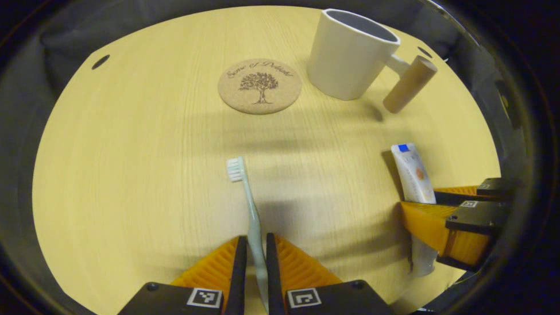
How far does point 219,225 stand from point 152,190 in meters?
0.071

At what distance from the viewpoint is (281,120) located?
169 millimetres

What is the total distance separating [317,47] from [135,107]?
21.4 centimetres

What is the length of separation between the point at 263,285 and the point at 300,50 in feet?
1.001

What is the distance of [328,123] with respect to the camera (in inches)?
6.85

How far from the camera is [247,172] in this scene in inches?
5.83

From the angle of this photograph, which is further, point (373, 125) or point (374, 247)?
point (373, 125)

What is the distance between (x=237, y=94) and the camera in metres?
0.170

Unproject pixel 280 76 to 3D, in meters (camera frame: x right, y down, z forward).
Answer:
(0.002, -0.101, 0.183)

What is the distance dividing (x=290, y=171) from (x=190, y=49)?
0.240 meters

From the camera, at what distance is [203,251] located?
0.394ft

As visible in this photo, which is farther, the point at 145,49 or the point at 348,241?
the point at 145,49

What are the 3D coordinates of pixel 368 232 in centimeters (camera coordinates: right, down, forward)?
(8.4, 7.6, 14.1)

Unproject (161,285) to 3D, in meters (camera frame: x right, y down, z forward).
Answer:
(-0.055, 0.071, 0.053)

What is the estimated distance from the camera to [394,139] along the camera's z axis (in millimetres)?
179

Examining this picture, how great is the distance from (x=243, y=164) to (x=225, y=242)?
7.4 centimetres

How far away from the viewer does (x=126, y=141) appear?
142mm

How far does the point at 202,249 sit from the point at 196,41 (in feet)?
1.027

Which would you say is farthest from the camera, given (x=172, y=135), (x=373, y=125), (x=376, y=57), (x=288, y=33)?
(x=288, y=33)

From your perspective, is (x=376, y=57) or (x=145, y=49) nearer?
(x=376, y=57)

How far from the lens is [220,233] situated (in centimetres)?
12.8

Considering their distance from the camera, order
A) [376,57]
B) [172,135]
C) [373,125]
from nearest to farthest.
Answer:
[376,57]
[172,135]
[373,125]

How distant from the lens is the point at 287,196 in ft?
0.475
